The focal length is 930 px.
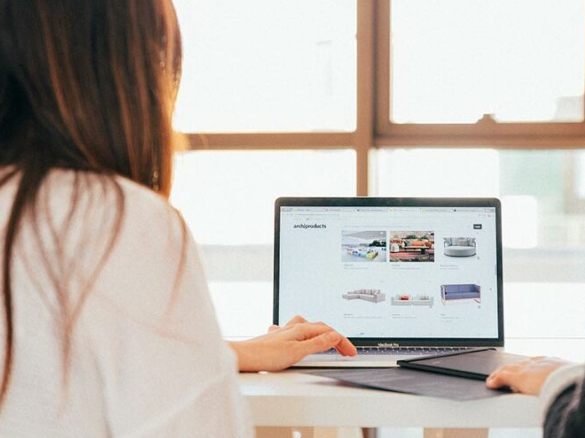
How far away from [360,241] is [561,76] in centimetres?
123

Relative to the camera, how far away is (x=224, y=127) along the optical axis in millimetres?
2747

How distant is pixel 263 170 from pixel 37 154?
1.90 metres

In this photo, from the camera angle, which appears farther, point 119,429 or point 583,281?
point 583,281

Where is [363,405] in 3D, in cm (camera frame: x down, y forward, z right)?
(25, 124, 10)

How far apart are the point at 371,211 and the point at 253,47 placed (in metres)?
1.18

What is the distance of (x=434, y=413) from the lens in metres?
1.21

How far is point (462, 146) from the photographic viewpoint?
2648mm

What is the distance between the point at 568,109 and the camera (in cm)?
264

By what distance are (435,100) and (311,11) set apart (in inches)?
17.4

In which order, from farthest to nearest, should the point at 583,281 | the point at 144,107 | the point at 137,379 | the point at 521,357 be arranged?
the point at 583,281
the point at 521,357
the point at 144,107
the point at 137,379

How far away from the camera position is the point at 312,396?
126 centimetres

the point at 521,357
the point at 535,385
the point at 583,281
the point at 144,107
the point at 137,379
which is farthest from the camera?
the point at 583,281

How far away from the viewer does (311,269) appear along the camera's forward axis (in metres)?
1.69

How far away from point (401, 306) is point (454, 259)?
13cm

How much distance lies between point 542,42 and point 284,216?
1280 mm

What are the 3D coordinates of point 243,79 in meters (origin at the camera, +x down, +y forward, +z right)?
(-0.41, 2.75, -0.14)

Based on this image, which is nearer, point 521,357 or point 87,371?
point 87,371

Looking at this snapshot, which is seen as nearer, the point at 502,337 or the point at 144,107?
the point at 144,107

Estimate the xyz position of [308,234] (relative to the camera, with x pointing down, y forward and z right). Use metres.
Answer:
(0.03, 1.71, 0.03)

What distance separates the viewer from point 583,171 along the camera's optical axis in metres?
2.63

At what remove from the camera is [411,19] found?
2.69 meters

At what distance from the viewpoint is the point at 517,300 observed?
8.78ft
